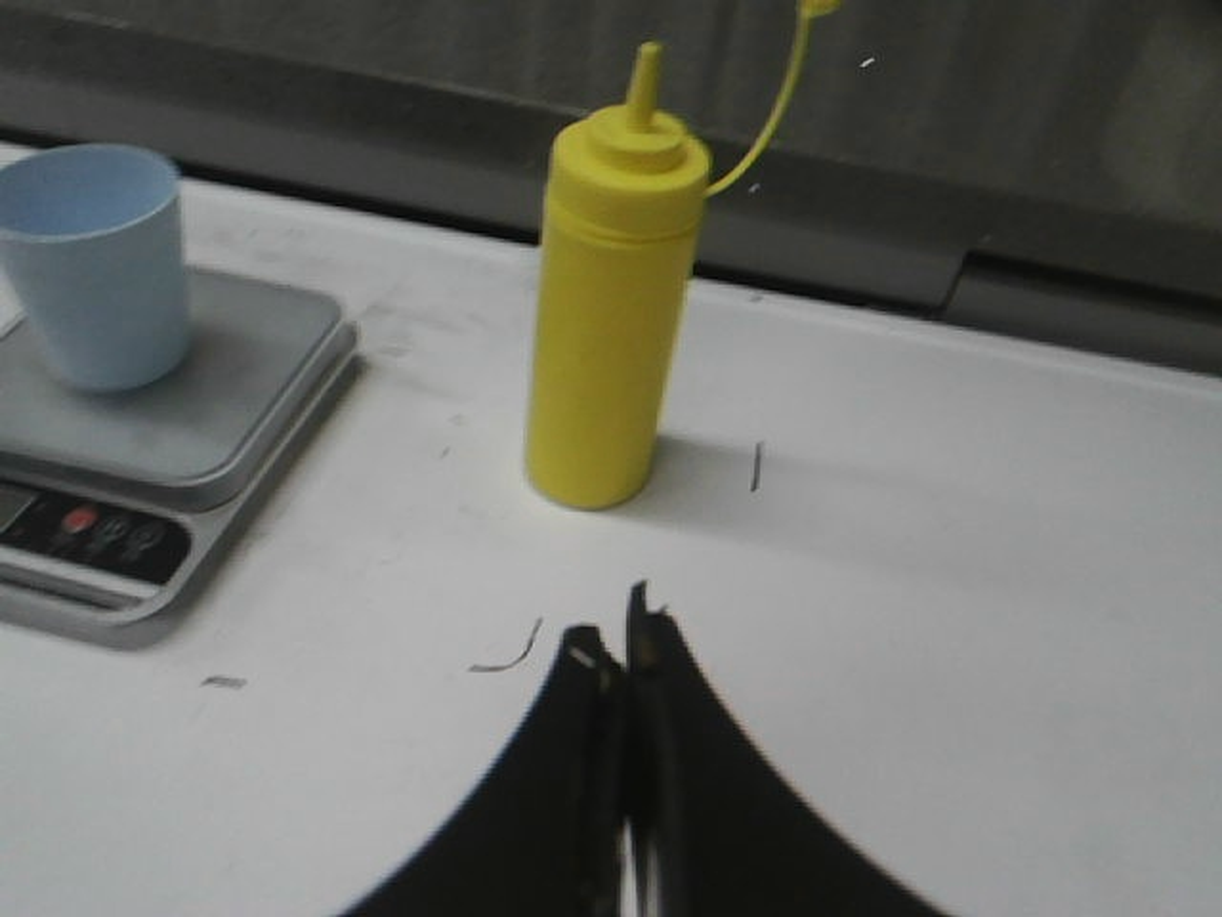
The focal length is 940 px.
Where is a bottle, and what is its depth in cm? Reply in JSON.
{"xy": [631, 170], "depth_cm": 32.7}
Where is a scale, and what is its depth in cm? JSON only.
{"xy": [128, 488], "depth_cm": 38.9}
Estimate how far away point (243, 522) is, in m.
0.42
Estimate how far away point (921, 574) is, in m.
0.44
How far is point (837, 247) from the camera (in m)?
0.58
